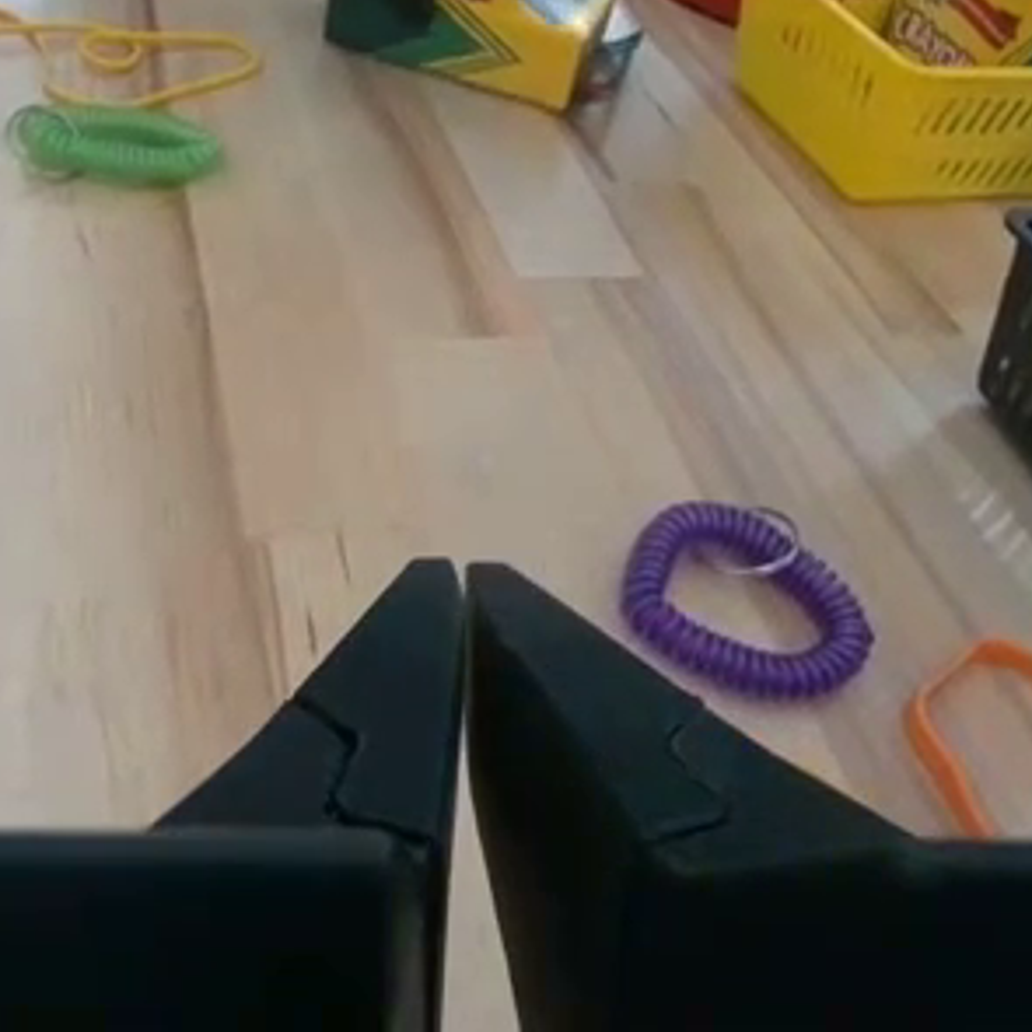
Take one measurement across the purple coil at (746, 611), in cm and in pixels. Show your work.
Actual size ~ 5.2 cm
Edge pixels: (647, 526), (835, 688)
Size in pixels = sqrt((835 - 647)**2 + (688 - 526)**2) = 248 px
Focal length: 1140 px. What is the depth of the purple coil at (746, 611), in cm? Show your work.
Depth = focal length * actual size / size in pixels = 1140 * 5.2 / 248 = 23.9 cm
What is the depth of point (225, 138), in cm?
37.0
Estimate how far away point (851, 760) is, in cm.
23.0
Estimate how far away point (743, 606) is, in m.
0.256
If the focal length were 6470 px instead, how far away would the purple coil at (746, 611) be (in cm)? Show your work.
Depth = focal length * actual size / size in pixels = 6470 * 5.2 / 248 = 135.7 cm
